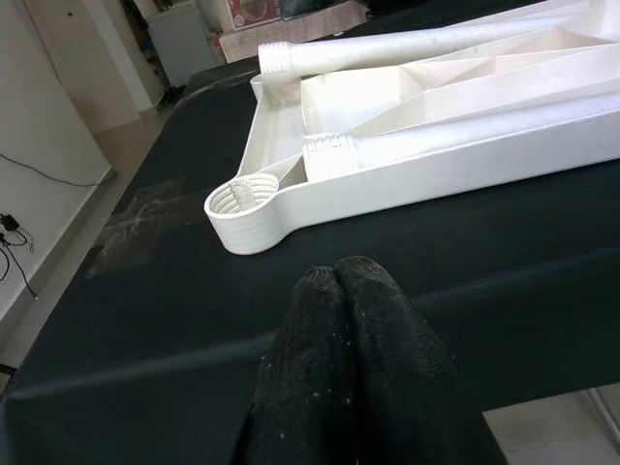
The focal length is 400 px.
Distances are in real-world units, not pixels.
Measured point to point, the point at (336, 248) and the point at (493, 197) are 0.108 meters apart.
The camera sees the point at (336, 248) at a depth of 0.256 meters.
Seen from the camera, the point at (290, 145) lies at a depth of 0.410 meters.
